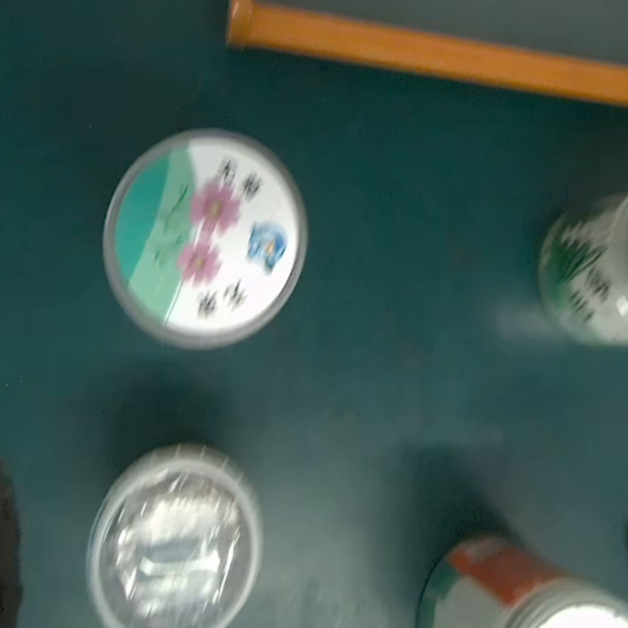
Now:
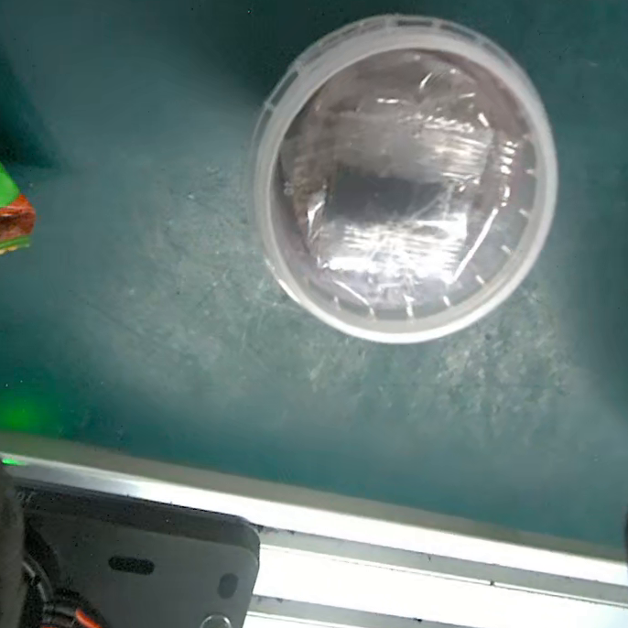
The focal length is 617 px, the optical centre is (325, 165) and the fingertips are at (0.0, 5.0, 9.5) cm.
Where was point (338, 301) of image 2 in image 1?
out of view
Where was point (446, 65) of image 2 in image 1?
[183, 474]
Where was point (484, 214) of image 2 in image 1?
[226, 549]
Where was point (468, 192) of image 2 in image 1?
[214, 539]
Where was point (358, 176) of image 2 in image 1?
[151, 549]
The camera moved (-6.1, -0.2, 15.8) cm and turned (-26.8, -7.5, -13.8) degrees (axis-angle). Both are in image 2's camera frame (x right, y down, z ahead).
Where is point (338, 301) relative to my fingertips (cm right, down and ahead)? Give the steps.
Same point in image 1: out of view, so can't triangulate
Estimated depth ≈ 14.5 cm
Right of the camera ≈ 0.3 cm
Down from the camera ≈ 3.0 cm
From the fingertips = (right, down, depth) - fingertips = (0.3, 3.0, 14.5) - (0.0, 5.0, 9.5) = (0.3, -2.0, 5.0) cm
Between the fingers? no
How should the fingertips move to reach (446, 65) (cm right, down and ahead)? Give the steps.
Same point in image 1: (183, 474)
Lens distortion: small
Without the rotation = (183, 474) rotated by (26.8, 7.5, 13.8) degrees = (248, 134)
Disparity in x = 248 - 446 = -198 px
Pixels from centre = 248 - 325 = -77 px
Depth = (focal length × move right - pixels from centre × move ahead) / disparity = (617 × (-6.1) - (-77) × 15.8) / (-198) = (-3763.7 - (-1216.6)) / (-198) = -2547.1 / (-198) = 12.9 cm
Right of the camera = (x - centre x) × depth / focal length = (446 - 325) × 12.9 / 617 = 2.5 cm
Down from the camera = (y - centre y) × depth / focal length = (65 - 165) × 12.9 / 617 = -2.1 cm
From the fingertips = (right, down, depth) - fingertips = (2.5, -2.1, 12.9) - (0.0, 5.0, 9.5) = (2.5, -7.1, 3.4) cm
Between the fingers? no
